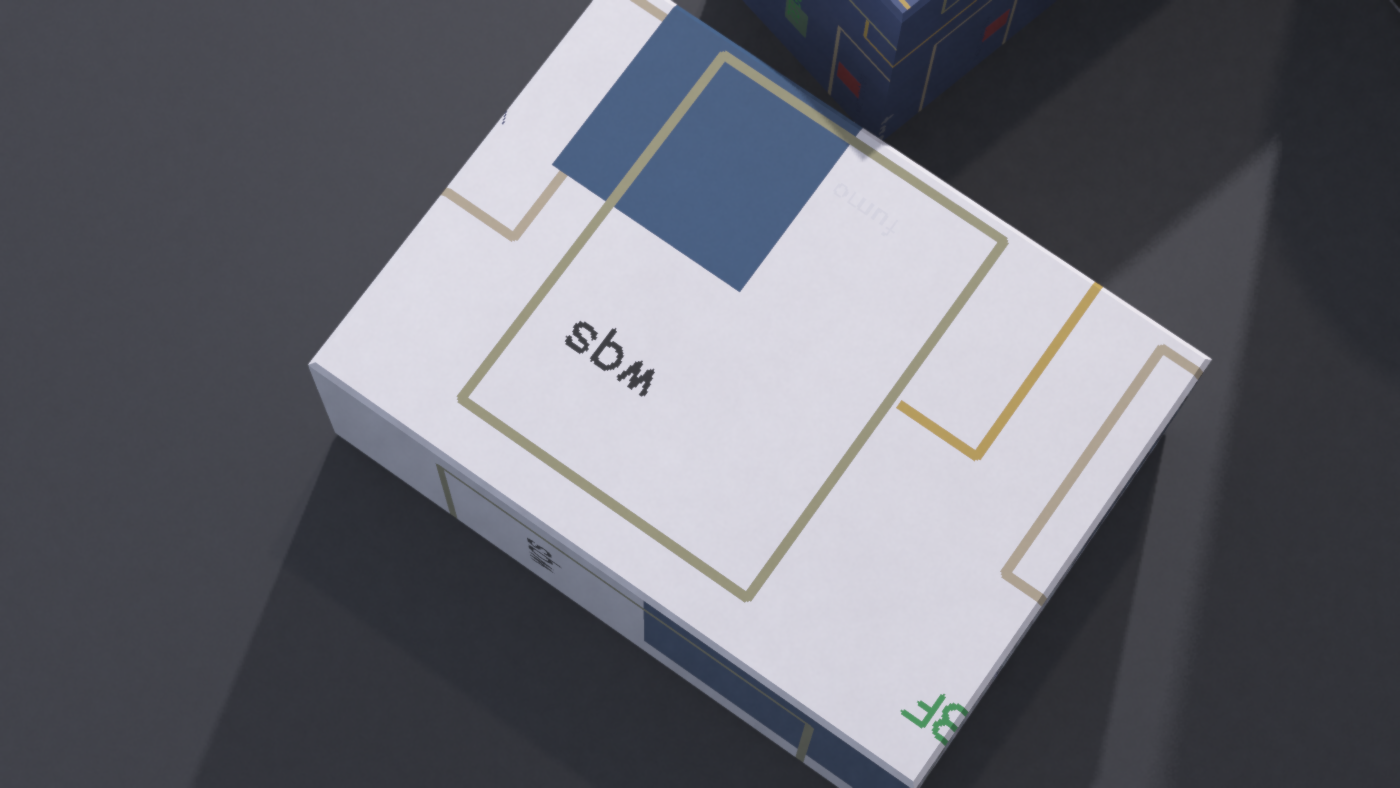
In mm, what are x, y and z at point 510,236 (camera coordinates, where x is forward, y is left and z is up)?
(407, 27, 22)

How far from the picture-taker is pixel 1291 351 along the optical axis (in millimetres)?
443

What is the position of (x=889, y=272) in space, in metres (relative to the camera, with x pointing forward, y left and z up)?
(0.406, -0.026, 0.017)

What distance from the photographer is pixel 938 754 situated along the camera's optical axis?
389 millimetres

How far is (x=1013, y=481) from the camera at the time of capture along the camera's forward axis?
0.398 m

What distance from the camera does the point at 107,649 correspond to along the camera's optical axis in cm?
42.8

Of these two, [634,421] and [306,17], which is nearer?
[634,421]

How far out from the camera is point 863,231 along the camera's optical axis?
40.8cm

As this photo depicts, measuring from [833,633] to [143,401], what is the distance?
0.381ft

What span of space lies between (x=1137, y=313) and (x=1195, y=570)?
0.049 metres

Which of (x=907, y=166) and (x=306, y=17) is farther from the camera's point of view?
(x=306, y=17)

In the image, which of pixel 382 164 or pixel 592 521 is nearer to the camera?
pixel 592 521

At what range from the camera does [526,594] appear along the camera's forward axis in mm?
431

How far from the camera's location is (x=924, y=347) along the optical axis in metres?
0.403

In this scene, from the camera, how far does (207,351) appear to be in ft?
1.446

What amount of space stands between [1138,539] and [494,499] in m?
0.100

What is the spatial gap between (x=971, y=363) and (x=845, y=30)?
57 millimetres

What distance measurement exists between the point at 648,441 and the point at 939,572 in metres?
0.044

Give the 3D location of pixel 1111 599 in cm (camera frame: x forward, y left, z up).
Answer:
(43.2, -6.1, -3.1)

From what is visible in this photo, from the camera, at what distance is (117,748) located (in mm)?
424
